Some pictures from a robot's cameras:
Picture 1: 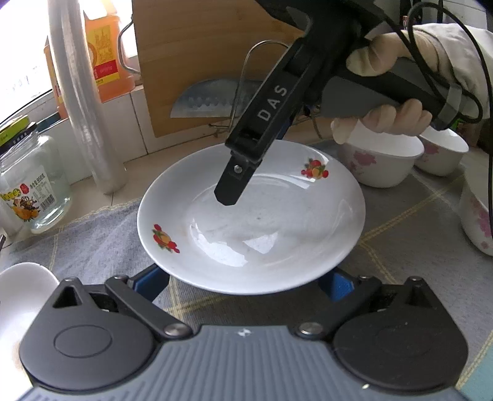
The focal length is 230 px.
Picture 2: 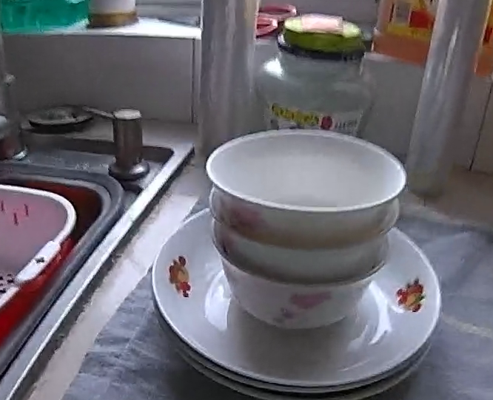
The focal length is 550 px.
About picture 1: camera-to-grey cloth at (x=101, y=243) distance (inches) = 8
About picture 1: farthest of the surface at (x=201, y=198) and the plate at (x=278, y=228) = surface at (x=201, y=198)
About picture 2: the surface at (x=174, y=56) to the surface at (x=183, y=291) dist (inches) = 14
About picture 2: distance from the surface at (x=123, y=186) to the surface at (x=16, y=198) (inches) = 4
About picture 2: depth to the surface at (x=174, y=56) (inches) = 24
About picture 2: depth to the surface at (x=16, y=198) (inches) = 19
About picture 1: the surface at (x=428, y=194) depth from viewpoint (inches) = 8
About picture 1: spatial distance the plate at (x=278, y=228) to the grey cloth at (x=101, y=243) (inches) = 7
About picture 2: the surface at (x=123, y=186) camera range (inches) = 21
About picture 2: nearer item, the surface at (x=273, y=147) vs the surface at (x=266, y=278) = surface at (x=266, y=278)
